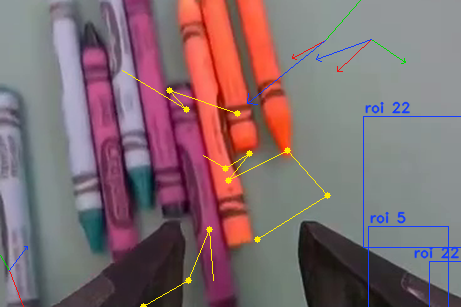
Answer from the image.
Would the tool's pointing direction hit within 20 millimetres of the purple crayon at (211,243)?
yes
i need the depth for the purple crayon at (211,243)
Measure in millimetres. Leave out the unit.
120
